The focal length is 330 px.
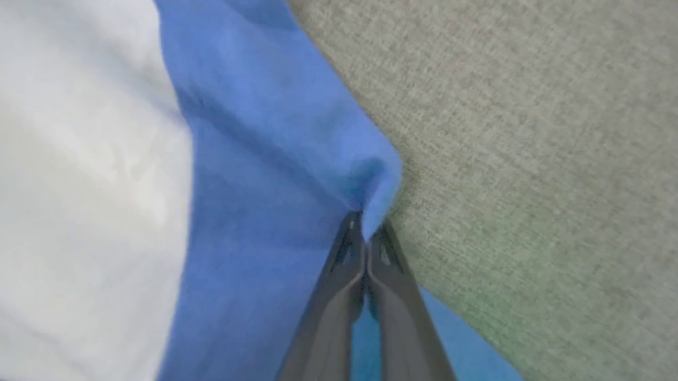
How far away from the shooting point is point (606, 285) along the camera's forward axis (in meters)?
0.092

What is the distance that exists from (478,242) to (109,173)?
4.11 inches

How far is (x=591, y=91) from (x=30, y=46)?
0.515 feet

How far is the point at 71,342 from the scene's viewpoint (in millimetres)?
104

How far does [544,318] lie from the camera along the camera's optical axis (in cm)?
9.5

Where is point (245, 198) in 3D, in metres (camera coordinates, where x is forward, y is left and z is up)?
(0.094, 0.025, -0.002)

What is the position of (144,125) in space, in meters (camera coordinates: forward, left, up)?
(0.094, 0.053, 0.018)

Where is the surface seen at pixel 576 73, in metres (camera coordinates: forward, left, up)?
(0.088, -0.067, 0.033)

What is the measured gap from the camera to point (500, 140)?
0.298 feet

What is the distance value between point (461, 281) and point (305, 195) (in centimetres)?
5.2

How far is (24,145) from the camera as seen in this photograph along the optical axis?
0.321 feet

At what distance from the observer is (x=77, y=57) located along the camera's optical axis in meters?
0.092

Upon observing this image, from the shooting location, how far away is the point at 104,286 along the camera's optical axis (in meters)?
0.101

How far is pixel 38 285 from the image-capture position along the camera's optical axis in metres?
0.102

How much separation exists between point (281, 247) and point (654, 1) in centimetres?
13.0

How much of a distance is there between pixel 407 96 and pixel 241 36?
0.152 feet

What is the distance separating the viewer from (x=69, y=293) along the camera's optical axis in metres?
0.102
